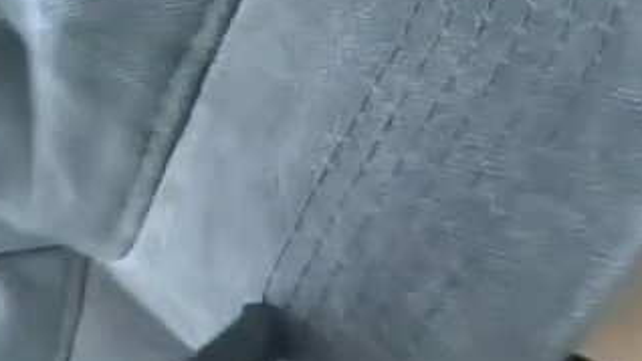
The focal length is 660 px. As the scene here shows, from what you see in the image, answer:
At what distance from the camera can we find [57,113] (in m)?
0.137

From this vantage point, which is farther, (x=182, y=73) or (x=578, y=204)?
(x=182, y=73)

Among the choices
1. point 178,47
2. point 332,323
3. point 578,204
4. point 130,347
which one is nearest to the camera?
point 578,204

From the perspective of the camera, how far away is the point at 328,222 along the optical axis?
0.103 m

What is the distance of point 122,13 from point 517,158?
0.084 m

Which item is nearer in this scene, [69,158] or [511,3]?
[511,3]

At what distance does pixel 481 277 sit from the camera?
0.087 metres

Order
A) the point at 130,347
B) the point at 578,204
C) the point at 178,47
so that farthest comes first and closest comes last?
the point at 130,347, the point at 178,47, the point at 578,204

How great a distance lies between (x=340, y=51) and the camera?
0.104 meters

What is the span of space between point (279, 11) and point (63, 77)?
50 millimetres

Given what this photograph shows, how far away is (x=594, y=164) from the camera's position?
0.260ft

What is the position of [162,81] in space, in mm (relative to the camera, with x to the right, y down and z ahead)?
(-32, -20, 131)

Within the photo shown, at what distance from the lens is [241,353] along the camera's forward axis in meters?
0.084

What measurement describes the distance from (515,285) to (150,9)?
0.087 meters

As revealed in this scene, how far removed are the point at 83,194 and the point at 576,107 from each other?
10.4cm

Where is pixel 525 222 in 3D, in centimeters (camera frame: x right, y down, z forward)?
(2.6, 0.5, 8.4)

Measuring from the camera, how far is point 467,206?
3.50 inches

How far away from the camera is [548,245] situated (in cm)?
8.2

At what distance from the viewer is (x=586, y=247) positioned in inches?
3.10

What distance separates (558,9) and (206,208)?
7.0 centimetres

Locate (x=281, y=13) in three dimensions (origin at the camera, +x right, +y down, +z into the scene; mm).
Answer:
(-7, -29, 114)
